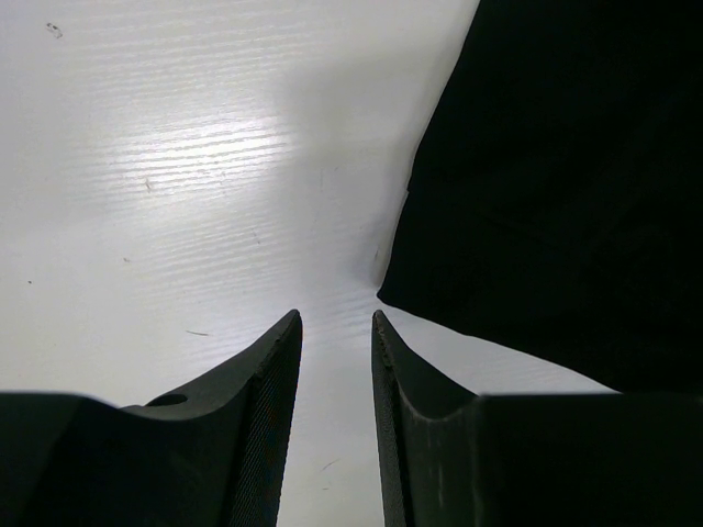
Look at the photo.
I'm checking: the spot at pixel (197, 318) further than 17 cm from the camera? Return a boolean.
true
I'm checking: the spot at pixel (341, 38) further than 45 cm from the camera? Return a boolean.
false
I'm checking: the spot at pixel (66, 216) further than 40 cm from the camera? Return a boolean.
false
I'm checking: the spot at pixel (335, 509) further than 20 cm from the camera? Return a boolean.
true
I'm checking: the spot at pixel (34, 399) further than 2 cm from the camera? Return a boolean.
true
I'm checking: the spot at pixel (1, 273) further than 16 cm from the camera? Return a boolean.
true
